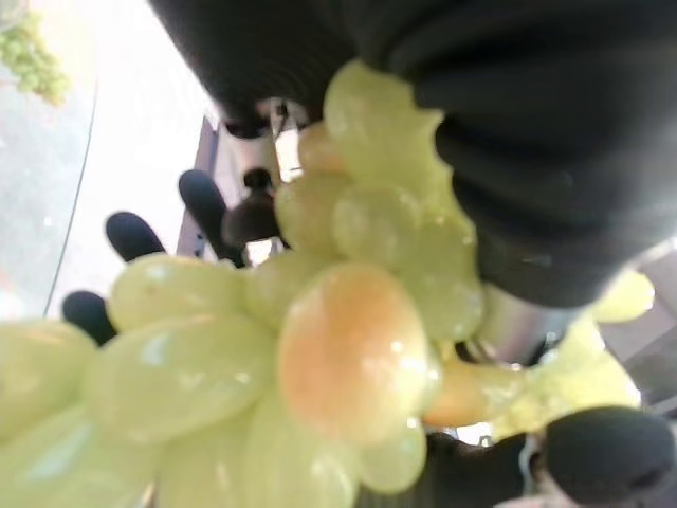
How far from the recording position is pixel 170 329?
0.07 metres

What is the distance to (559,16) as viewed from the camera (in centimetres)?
3.9

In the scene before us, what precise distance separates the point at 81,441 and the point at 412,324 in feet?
0.23

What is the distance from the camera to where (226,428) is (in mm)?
75

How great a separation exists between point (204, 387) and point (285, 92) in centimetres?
7.4

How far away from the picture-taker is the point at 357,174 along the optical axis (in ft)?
0.27

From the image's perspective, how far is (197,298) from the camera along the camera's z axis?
0.08m

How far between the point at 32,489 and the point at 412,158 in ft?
0.33

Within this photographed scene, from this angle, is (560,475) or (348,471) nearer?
(348,471)

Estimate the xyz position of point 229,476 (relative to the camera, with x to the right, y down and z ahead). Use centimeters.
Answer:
(-2.5, 4.4, 7.3)

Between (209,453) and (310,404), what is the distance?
30 millimetres

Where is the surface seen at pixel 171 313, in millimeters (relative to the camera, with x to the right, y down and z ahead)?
(-41, 9, 79)

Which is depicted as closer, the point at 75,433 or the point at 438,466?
the point at 75,433

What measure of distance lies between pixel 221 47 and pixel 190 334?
0.211ft

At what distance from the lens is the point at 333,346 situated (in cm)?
6.1

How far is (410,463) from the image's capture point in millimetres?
82

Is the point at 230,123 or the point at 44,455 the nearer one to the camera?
the point at 44,455

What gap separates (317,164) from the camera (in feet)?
0.31

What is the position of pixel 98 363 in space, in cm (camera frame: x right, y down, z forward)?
(-5.3, 1.9, 7.1)

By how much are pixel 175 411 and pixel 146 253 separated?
10.7cm

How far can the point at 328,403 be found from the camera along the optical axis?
6.1 centimetres
